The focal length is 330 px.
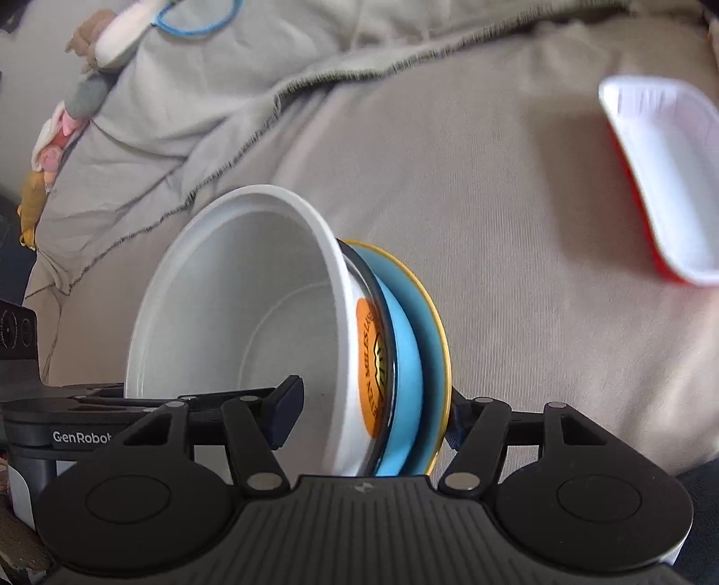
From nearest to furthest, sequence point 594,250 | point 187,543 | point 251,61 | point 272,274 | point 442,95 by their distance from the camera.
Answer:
point 187,543
point 272,274
point 594,250
point 442,95
point 251,61

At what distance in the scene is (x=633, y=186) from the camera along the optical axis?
173mm

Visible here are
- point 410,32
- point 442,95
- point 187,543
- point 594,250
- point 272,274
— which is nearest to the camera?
point 187,543

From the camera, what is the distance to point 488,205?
230mm

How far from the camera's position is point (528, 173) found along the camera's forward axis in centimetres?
22.1

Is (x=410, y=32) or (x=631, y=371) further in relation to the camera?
(x=410, y=32)

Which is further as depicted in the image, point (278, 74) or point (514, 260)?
point (278, 74)

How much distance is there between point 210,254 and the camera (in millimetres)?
142

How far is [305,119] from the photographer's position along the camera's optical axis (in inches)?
15.84

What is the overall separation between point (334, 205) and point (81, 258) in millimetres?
1222

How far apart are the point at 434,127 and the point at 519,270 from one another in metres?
0.169

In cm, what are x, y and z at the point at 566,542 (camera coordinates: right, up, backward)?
(3.2, -3.7, -3.5)

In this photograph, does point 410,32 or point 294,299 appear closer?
point 294,299

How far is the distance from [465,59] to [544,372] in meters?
0.348

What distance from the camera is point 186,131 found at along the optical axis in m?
0.517

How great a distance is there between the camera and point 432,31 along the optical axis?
1.202 ft

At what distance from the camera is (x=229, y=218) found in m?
0.132

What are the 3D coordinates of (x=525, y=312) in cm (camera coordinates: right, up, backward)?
(10.1, -0.5, -19.5)

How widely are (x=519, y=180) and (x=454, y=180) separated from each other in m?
0.053

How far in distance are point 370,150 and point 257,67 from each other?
1.043 ft

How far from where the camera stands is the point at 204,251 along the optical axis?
14.0cm

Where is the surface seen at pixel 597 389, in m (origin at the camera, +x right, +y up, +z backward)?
(0.137, -0.050, -0.158)

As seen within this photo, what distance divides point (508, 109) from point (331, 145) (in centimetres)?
19.7
